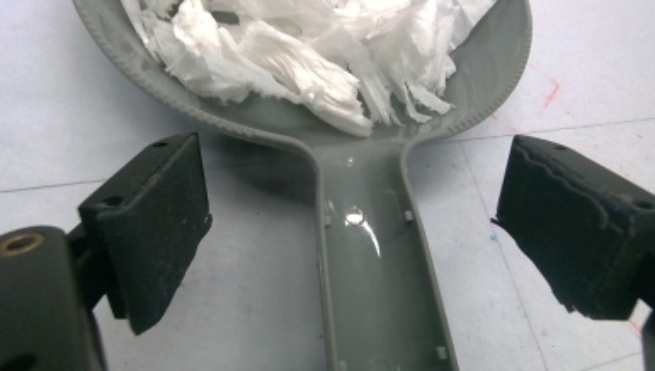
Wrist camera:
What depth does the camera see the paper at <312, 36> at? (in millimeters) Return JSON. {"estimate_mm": 142}
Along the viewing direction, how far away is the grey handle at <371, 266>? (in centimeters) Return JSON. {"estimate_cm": 8.8}
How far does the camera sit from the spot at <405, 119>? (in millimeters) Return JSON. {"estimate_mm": 142}
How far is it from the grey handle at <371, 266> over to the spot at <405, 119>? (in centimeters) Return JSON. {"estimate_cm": 7.2}
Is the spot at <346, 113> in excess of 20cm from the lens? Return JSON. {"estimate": false}
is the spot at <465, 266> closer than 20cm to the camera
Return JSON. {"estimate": true}
